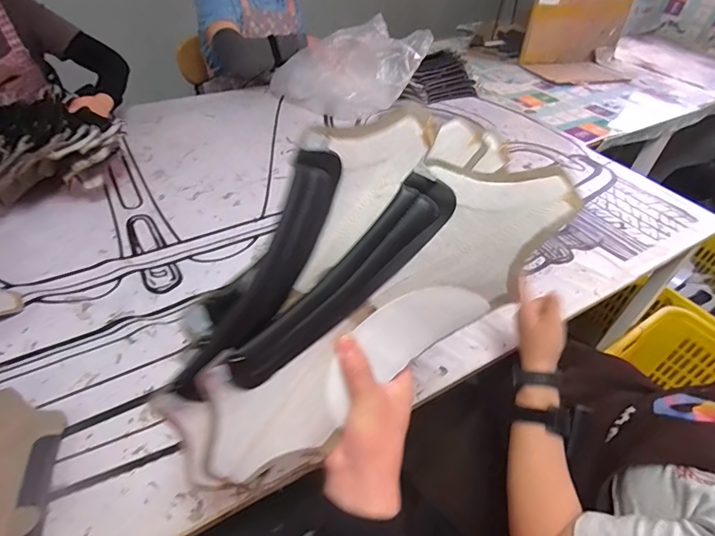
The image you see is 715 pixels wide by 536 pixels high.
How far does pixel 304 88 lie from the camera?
1244 millimetres

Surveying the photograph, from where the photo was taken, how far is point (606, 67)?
1.72 meters

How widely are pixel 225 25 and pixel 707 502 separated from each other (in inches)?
65.73

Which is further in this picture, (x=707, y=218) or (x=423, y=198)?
(x=707, y=218)

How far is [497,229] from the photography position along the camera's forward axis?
0.33 m

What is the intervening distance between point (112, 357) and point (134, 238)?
0.974 feet

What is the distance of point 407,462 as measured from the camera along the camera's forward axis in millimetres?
757

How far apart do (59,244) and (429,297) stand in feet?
2.71

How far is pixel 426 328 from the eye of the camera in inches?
14.70

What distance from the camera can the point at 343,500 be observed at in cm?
35.6

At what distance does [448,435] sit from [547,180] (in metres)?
0.58

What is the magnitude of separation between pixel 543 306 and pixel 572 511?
0.807 feet

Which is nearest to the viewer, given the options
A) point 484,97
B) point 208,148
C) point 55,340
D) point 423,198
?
point 423,198

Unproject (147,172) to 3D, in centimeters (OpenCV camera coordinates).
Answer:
(-53.3, -24.2, 106.3)

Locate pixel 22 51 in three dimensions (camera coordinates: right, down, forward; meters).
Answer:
(-1.067, -0.688, 1.333)

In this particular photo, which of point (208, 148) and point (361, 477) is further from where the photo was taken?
point (208, 148)

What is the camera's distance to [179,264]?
0.80 metres

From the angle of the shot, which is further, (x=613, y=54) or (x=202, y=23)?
(x=613, y=54)

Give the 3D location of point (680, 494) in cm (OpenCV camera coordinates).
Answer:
(34.7, 24.3, 44.9)

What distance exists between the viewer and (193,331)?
1.135 feet

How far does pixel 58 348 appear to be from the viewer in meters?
0.65

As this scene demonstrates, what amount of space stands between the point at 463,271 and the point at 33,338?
68.0 cm

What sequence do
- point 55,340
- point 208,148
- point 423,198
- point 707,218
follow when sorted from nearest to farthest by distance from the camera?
point 423,198, point 55,340, point 707,218, point 208,148
